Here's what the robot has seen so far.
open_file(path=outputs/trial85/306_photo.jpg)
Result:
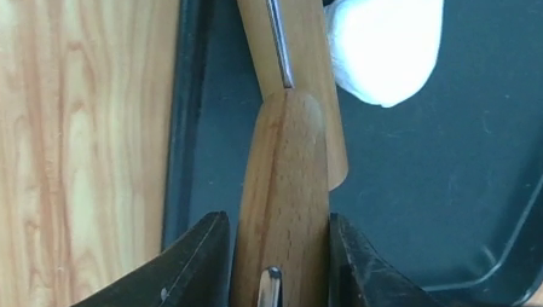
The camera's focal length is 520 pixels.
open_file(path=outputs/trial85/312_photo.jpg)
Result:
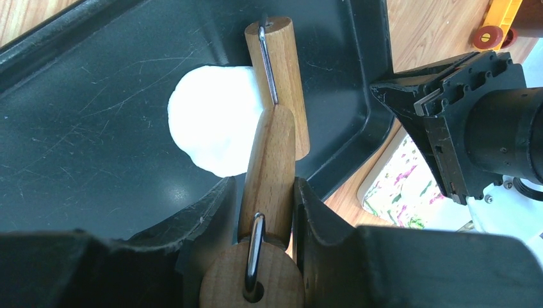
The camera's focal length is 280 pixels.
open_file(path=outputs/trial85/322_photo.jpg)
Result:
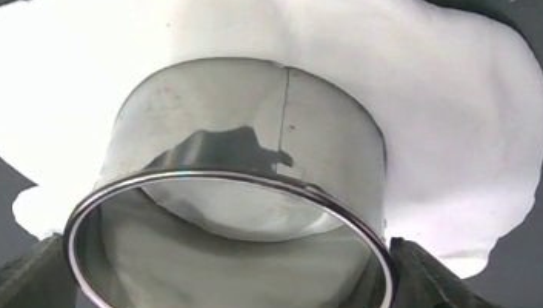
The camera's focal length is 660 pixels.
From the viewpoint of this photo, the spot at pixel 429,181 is 16.0 centimetres away.
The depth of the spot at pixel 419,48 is 13.2 centimetres.
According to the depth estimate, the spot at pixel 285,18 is 13.1 centimetres from the camera.
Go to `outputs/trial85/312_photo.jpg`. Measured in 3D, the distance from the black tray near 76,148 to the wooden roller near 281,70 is 13.2 centimetres.
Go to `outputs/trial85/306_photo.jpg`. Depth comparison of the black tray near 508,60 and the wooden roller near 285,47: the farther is the black tray.
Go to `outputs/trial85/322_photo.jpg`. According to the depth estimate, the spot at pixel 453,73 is 13.6 centimetres from the camera.
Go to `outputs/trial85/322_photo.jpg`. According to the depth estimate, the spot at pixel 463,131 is 14.8 centimetres from the camera.
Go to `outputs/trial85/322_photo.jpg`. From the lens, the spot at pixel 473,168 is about 15.6 centimetres away.
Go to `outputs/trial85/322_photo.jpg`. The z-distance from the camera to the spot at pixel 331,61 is 13.7 centimetres.
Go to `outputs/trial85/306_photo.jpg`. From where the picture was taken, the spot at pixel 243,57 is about 21.7 centimetres away.
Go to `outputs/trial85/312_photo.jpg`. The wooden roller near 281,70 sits 17.3 centimetres from the camera.
